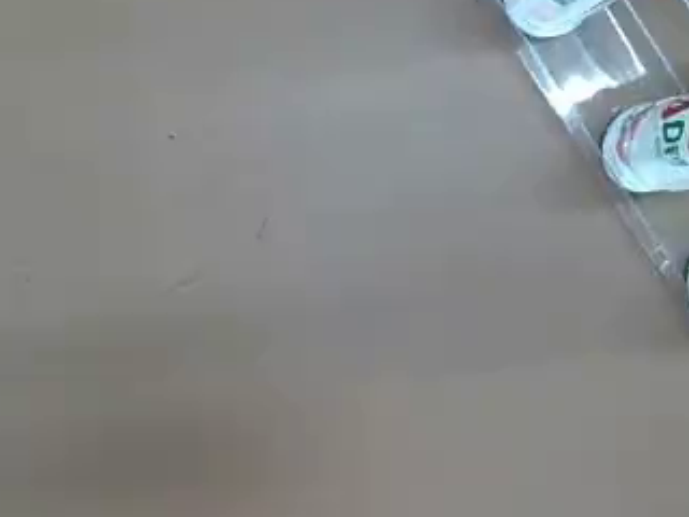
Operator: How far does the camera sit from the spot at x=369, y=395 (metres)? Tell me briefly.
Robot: The distance between the lens and the spot at x=369, y=395 is 0.662 m.
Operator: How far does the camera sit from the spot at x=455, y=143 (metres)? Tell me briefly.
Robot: The distance between the lens and the spot at x=455, y=143 is 0.654 m.
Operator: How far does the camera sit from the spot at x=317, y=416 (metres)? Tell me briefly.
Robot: The distance between the lens and the spot at x=317, y=416 is 0.660 m.
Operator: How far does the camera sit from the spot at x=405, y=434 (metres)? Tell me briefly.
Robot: The distance between the lens and the spot at x=405, y=434 is 0.667 m.
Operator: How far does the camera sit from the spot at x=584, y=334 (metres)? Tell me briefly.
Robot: The distance between the lens and the spot at x=584, y=334 is 0.673 m.
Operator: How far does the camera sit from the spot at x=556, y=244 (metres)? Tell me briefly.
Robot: The distance between the lens and the spot at x=556, y=244 is 0.666 m.
